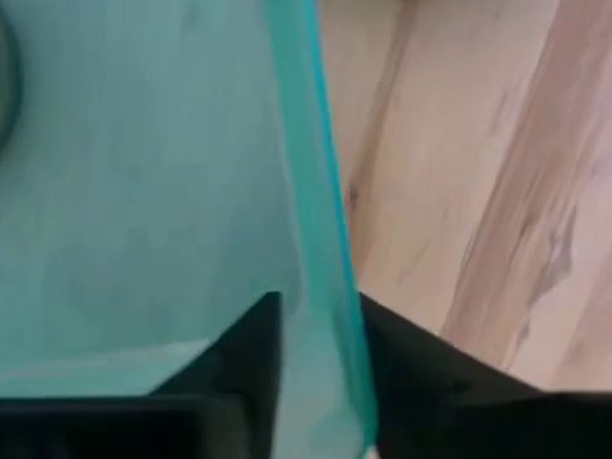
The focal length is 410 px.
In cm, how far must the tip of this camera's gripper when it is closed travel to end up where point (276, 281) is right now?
4.2

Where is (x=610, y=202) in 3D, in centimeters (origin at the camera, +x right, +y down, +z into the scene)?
(10.4, -0.9, 14.9)

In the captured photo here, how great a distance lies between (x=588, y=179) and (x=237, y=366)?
0.139 metres

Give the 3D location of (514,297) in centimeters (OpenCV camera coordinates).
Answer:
(7.5, 2.5, 15.5)

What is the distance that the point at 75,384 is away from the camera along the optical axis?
15.3 cm

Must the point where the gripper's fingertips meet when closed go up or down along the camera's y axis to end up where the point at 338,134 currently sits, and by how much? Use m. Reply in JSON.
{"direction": "up", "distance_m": 0.052}

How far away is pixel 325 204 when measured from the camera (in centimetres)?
14.6

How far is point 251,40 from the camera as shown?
134mm

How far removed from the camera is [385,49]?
0.446ft

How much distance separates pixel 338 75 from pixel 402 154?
0.034 metres

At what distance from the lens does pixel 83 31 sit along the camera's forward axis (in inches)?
5.16

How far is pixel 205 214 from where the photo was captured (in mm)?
145

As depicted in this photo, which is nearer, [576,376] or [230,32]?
[230,32]

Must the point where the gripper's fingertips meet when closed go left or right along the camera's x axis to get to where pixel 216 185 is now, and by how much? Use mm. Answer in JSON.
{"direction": "left", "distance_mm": 33}

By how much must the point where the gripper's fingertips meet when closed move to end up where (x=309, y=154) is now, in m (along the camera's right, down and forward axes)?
(-0.001, -0.046, 0.033)

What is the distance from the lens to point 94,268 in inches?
5.80

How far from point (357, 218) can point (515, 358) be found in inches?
3.20

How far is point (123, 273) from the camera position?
148 mm

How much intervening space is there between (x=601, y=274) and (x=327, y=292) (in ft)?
0.320

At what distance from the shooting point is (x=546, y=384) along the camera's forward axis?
0.534ft

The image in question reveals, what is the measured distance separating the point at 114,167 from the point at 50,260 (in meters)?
0.044

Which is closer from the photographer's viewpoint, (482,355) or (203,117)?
(203,117)

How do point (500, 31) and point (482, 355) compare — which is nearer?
point (500, 31)

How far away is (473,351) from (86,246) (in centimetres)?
15.0

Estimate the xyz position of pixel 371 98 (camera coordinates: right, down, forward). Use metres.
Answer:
(0.021, -0.043, 0.139)
